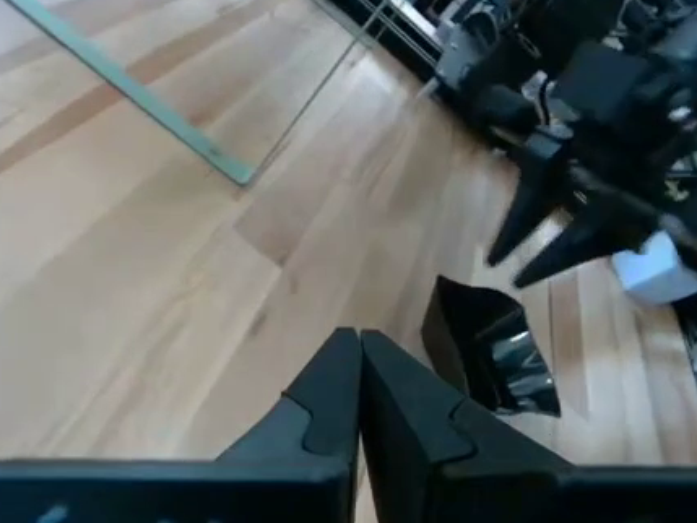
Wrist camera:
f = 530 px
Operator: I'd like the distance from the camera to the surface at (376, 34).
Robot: 585 mm
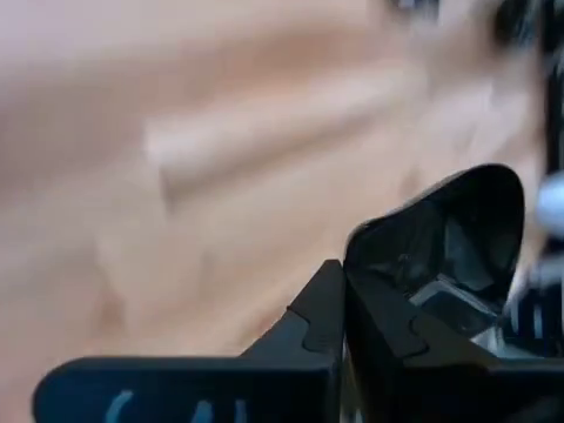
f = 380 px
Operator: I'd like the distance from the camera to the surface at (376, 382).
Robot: 69 mm
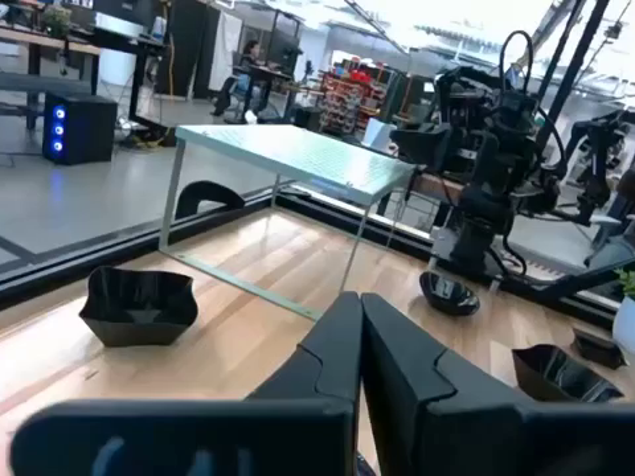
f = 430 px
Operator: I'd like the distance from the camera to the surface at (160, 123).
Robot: 4297 mm
